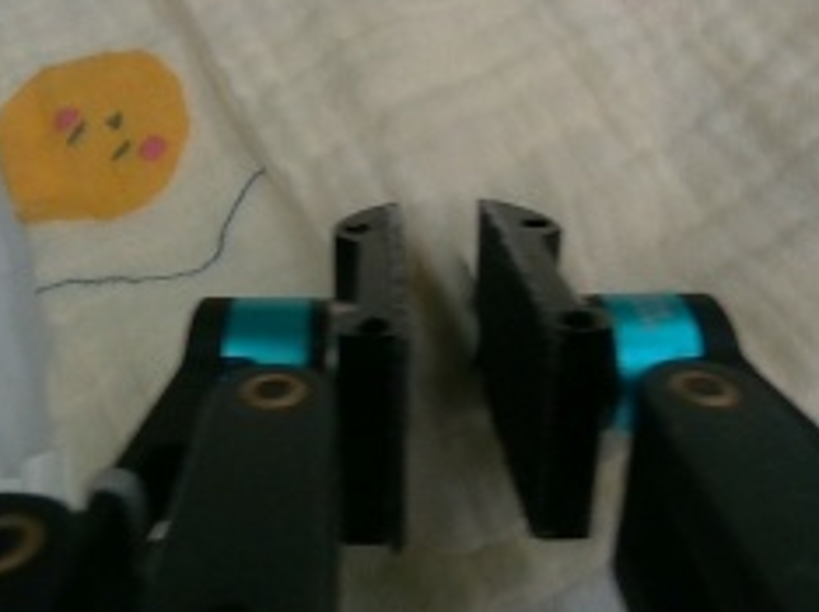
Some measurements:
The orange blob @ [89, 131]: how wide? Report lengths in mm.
34 millimeters
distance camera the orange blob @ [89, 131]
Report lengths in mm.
Around 134 millimeters.
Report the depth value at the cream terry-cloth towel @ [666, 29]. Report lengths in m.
Roughly 0.132 meters from the viewpoint.
